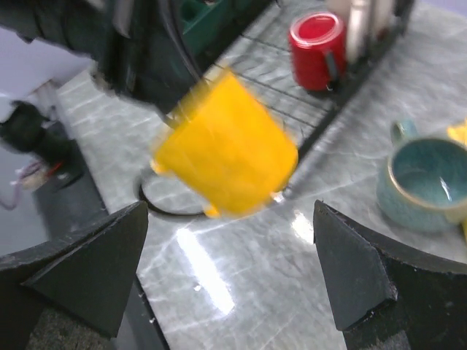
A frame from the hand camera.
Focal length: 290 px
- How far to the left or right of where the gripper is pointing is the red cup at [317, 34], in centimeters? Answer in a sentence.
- The TCP must translate sideways to align with the red cup at [317, 34], by 11.8 cm to the right.
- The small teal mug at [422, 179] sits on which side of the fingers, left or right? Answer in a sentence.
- Relative to my fingers, the small teal mug at [422, 179] is on my right.
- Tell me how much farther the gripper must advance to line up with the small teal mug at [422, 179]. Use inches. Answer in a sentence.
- The forward offset of the small teal mug at [422, 179] from the gripper's fingertips along the gripper's pointing direction is 6.2 in.
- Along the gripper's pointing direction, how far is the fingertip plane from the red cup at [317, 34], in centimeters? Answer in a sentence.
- The axial distance from the jaws to the red cup at [317, 34] is 34.7 cm.
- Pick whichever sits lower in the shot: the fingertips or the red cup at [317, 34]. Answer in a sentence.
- The fingertips are lower in the shot.
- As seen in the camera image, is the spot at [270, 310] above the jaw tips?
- No.
